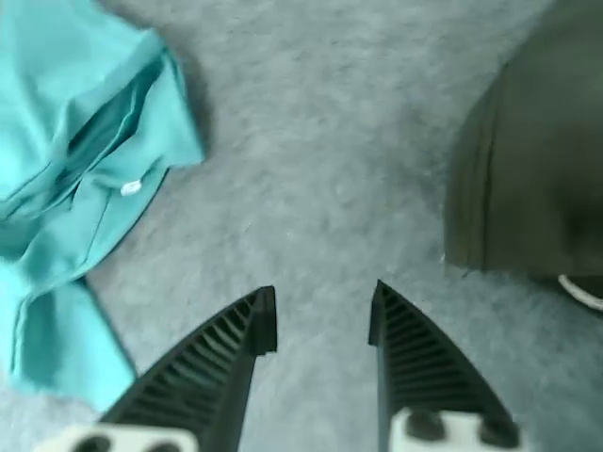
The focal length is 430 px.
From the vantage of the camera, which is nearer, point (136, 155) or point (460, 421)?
point (460, 421)

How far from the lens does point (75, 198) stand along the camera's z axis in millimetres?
256

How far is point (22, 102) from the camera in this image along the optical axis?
0.238 metres

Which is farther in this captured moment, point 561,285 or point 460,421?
point 561,285

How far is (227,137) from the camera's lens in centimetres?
23.7

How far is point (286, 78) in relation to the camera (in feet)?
0.746

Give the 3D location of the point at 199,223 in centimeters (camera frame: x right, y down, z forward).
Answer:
(-5.3, 0.0, 24.1)

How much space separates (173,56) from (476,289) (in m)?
0.204

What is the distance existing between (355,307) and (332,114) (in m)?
0.101

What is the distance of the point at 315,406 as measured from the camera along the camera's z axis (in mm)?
223

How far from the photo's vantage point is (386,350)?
10.2 cm

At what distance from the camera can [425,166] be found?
216mm

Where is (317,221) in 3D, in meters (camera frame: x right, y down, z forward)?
(0.013, -0.001, 0.227)

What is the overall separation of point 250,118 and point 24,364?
0.185m

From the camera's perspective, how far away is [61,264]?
255mm

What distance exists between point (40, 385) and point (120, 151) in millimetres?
140
